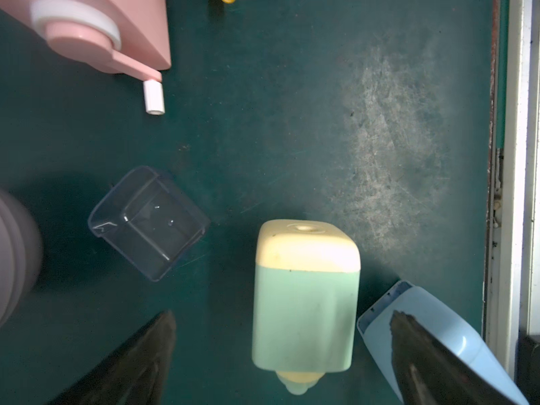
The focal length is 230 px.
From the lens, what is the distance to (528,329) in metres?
0.186

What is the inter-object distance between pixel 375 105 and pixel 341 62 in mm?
42

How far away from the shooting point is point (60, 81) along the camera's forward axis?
0.182 m

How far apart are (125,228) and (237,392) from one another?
15.6cm

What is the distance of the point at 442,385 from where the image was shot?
0.062 meters

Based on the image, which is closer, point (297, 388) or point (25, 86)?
point (297, 388)

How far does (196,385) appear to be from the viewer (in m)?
0.197

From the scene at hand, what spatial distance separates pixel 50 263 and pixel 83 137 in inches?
3.78

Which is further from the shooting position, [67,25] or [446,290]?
[446,290]

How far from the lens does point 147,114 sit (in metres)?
0.182

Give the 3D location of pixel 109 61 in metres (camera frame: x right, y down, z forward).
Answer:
(-0.094, -0.078, 0.138)

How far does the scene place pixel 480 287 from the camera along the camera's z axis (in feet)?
0.609

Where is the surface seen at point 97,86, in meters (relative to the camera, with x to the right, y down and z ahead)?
(-0.131, -0.083, 0.181)

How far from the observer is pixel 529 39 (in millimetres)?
171

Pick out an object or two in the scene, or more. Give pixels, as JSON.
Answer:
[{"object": "clear tray", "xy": [149, 225]}]

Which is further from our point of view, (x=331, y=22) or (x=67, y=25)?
(x=331, y=22)

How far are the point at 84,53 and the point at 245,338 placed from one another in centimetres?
20.9

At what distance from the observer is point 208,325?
0.634ft
